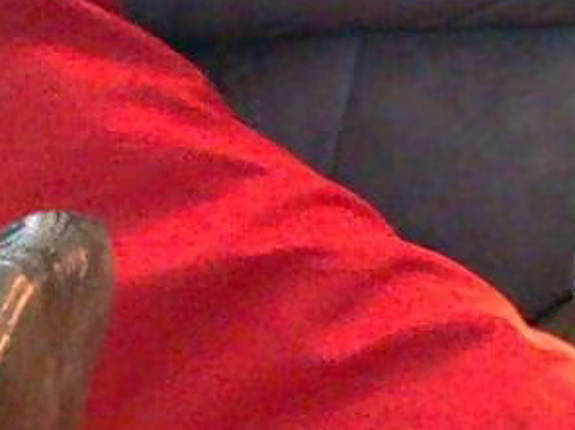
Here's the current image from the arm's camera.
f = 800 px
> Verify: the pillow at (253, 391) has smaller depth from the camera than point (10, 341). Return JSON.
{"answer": false}
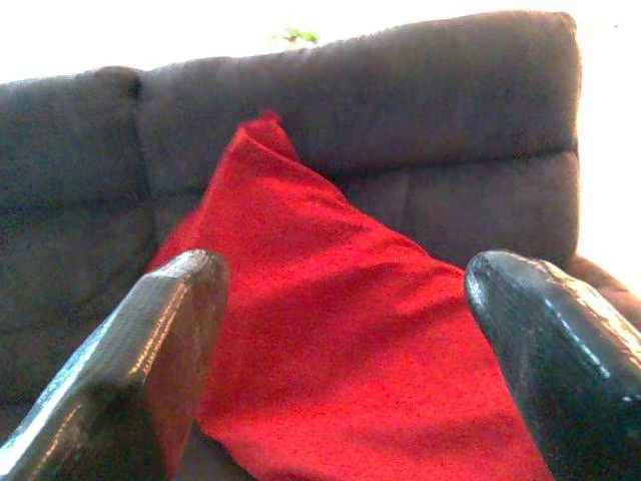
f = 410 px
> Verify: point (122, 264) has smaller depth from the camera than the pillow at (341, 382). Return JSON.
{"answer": false}
